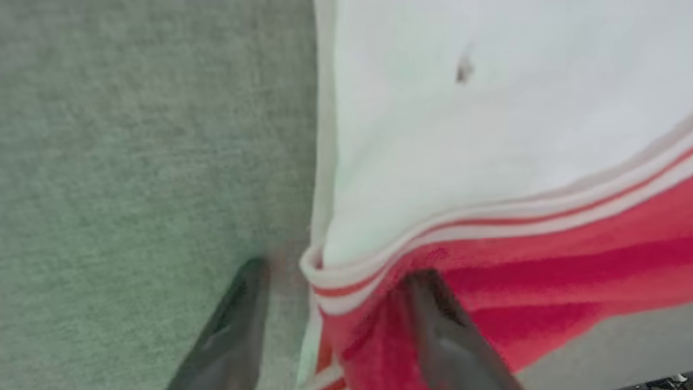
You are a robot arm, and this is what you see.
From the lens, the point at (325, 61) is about 7.4 centimeters away.
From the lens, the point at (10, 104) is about 6.8 centimeters away.
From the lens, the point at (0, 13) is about 6.2 centimeters away.
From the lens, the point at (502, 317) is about 12.1 centimeters away.
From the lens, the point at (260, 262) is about 9.5 centimeters away.
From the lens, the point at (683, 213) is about 11.4 centimeters away.
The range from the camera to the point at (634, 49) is 8.7 centimeters.
